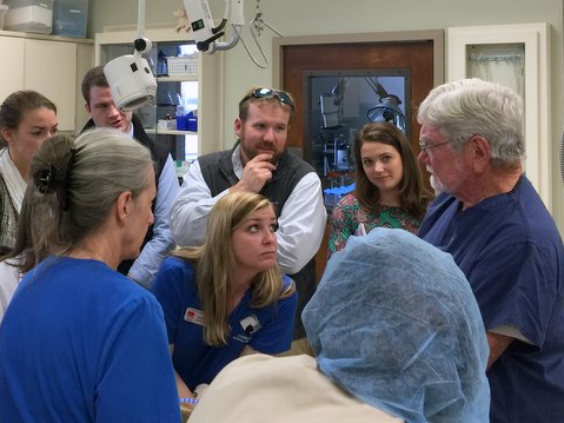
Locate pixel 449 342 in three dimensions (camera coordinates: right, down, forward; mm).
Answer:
(209, 164, 1034)

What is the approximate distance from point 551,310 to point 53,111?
151 centimetres

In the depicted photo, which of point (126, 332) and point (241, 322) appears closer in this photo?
point (126, 332)

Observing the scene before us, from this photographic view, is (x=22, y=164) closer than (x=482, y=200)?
No

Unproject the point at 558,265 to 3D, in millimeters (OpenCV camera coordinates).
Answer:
(528, 104, 1589)

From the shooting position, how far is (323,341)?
107cm

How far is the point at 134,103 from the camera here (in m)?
1.95

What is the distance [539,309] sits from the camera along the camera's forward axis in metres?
1.52

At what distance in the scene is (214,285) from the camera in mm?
2155

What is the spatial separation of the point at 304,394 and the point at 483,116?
82 cm

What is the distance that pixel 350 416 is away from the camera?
1.00m

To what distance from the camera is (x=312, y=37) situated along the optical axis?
4127 mm

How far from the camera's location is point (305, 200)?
2443 mm

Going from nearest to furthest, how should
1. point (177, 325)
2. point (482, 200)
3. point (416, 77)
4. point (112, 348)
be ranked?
point (112, 348) < point (482, 200) < point (177, 325) < point (416, 77)

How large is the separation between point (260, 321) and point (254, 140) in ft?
1.90

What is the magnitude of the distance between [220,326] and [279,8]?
2.53m

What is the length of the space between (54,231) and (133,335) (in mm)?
235

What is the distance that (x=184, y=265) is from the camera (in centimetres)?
221

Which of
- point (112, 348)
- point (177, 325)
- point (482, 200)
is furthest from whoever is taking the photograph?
point (177, 325)

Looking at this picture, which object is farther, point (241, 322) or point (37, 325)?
point (241, 322)

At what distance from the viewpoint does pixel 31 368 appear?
118 centimetres

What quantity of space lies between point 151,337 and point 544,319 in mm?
763

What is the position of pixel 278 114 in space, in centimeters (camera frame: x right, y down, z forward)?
(-1, -30, 250)
